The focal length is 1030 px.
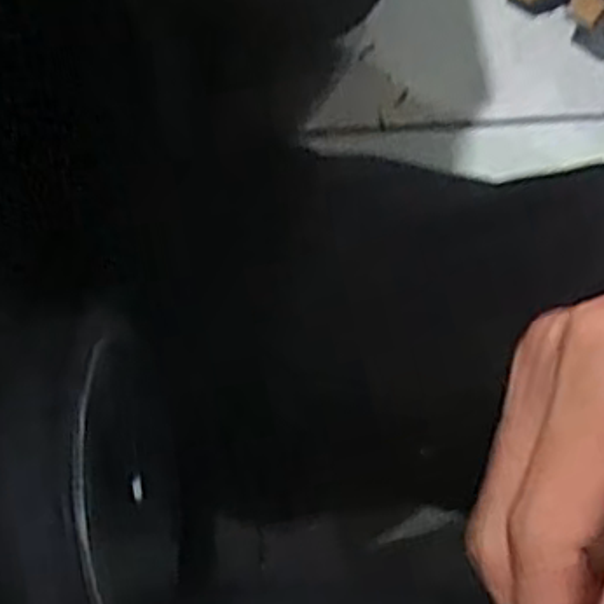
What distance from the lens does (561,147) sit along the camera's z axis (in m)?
0.790

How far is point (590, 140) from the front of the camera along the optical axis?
78.7cm

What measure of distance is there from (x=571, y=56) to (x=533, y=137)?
79mm

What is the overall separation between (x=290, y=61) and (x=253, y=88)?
3.7cm

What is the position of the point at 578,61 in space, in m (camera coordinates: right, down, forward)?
(0.222, -0.193, 0.812)

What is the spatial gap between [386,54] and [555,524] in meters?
0.655

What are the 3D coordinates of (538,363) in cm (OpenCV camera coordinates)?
(5.5, 1.4, 23.6)

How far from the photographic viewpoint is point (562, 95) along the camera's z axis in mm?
808

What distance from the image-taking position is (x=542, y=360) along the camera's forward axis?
0.235 m

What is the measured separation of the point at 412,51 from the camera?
0.823 m

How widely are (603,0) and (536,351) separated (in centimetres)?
64.6

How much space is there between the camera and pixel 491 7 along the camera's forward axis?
858 mm

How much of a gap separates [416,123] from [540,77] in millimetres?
108

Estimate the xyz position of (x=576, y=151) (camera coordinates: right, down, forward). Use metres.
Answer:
(0.214, -0.117, 0.789)

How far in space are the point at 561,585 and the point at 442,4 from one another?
698 millimetres

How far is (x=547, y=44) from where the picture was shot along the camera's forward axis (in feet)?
2.711

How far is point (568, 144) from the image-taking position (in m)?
0.790

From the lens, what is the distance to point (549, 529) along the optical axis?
0.212 meters
